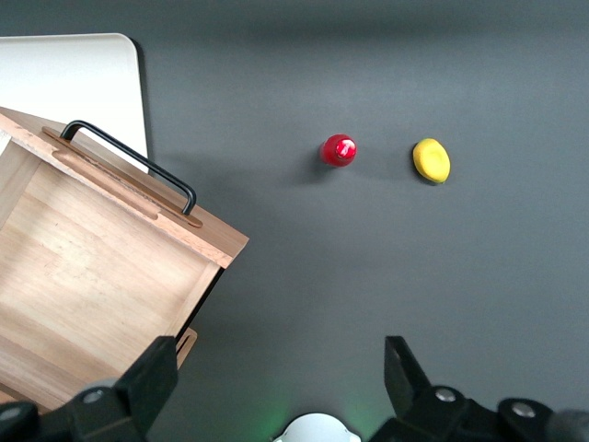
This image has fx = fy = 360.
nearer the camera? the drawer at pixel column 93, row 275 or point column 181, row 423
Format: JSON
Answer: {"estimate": "drawer at pixel column 93, row 275"}
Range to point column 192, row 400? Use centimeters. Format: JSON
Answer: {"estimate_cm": 74}
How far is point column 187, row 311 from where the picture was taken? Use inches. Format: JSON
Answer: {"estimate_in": 16}
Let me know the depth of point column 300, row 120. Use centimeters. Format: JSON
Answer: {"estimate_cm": 66}
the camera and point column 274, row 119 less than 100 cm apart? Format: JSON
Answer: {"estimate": true}
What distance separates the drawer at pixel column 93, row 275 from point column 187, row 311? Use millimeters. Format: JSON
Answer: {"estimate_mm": 165}
